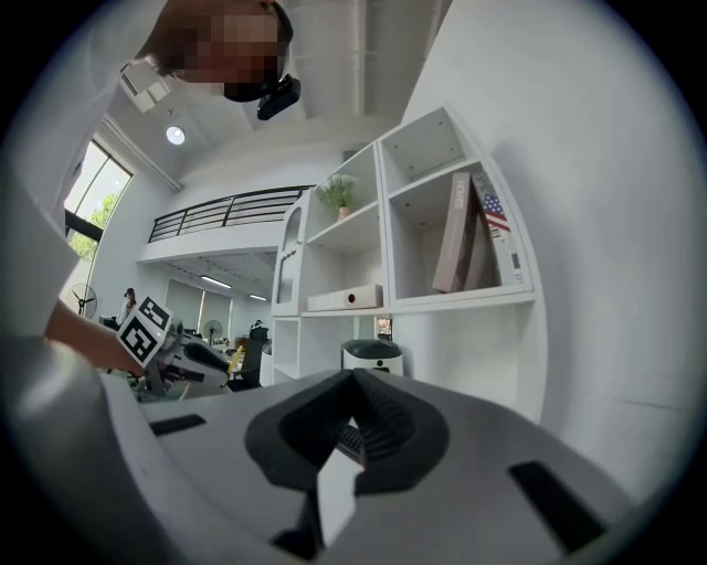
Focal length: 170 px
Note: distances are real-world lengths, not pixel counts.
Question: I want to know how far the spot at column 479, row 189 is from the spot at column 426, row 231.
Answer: ~30.0 cm

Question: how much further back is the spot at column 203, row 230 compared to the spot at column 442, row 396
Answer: ~239.6 cm

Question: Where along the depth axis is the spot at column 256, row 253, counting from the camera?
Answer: ~277.7 cm

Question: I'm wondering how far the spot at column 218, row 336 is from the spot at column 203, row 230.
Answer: ~413.3 cm

